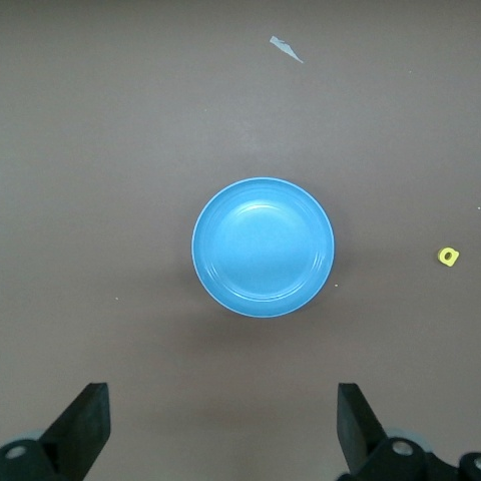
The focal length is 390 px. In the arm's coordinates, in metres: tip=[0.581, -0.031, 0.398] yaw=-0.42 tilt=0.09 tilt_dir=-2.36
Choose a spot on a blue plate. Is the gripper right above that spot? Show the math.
Blue plate: pixel (262, 237)
Spot straight below the gripper: (250, 241)
Offset right in the picture ≈ 0.017 m
Offset up in the picture ≈ 0.004 m
Picture right, in the arm's axes = (cos(yaw), sin(yaw)) = (cos(-0.42), sin(-0.42)) = (0.913, -0.408)
Picture up, in the arm's axes = (-sin(yaw), cos(yaw)) = (0.408, 0.913)
Move = offset right × picture right + offset up × picture up = 0.017 × (0.913, -0.408) + 0.004 × (0.408, 0.913) = (0.017, -0.003) m
New position = tip + move = (0.581, -0.031) + (0.017, -0.003) = (0.598, -0.034) m
Length of the move = √(0.017² + (-0.003)²) = 0.017 m
Lined up (within 0.02 m)? 0.017 < 0.02, so yes
